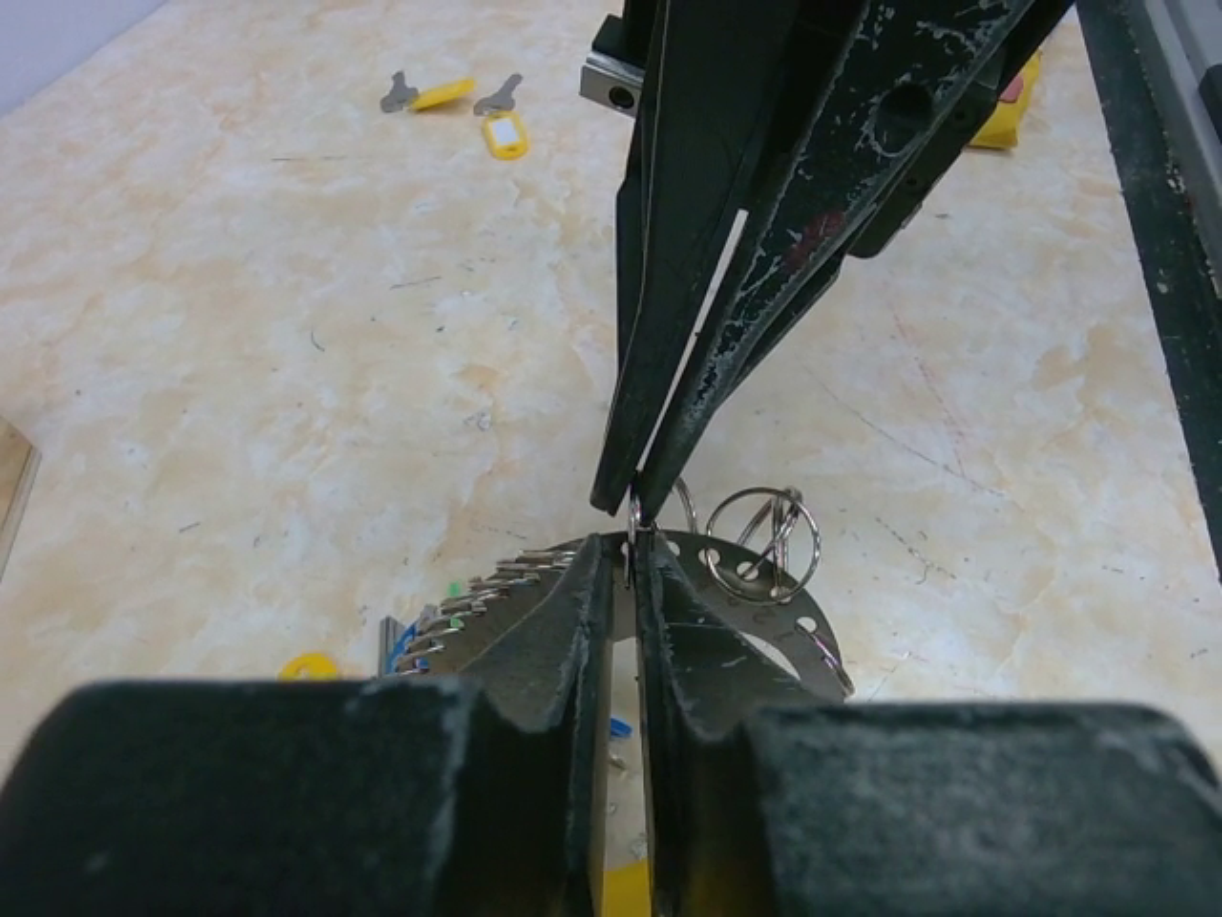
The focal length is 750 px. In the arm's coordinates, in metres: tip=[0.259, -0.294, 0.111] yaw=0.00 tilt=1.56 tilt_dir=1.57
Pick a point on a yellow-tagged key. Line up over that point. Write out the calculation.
Yellow-tagged key: at (503, 125)
Going straight down, the gripper lands at: (625, 555)
Error right in the image ≈ -0.088 m
Error up in the image ≈ 0.358 m
Image right, in the arm's axes = (cos(yaw), sin(yaw)) = (cos(0.00), sin(0.00)) = (1.000, 0.000)
Image up, in the arm's axes = (-sin(yaw), cos(yaw)) = (0.000, 1.000)
Move = error right × image right + error up × image up = -0.088 × (1.000, 0.000) + 0.358 × (0.000, 1.000) = (-0.088, 0.358) m
Goal = tip + move = (0.259, -0.294) + (-0.088, 0.358) = (0.171, 0.064) m
Length of the move = √((-0.088)² + 0.358²) = 0.369 m
Lined up already (within 0.02 m)? 0.369 ≥ 0.02, so no
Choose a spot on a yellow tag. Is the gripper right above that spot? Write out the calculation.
Yellow tag: at (443, 94)
Going straight down, the gripper lands at: (625, 555)
Error right in the image ≈ -0.129 m
Error up in the image ≈ 0.397 m
Image right, in the arm's axes = (cos(yaw), sin(yaw)) = (cos(0.00), sin(0.00)) = (1.000, 0.000)
Image up, in the arm's axes = (-sin(yaw), cos(yaw)) = (0.000, 1.000)
Move = error right × image right + error up × image up = -0.129 × (1.000, 0.000) + 0.397 × (0.000, 1.000) = (-0.129, 0.397) m
Goal = tip + move = (0.259, -0.294) + (-0.129, 0.397) = (0.130, 0.103) m
Length of the move = √((-0.129)² + 0.397²) = 0.417 m
Lined up (within 0.02 m)? 0.417 ≥ 0.02, so no
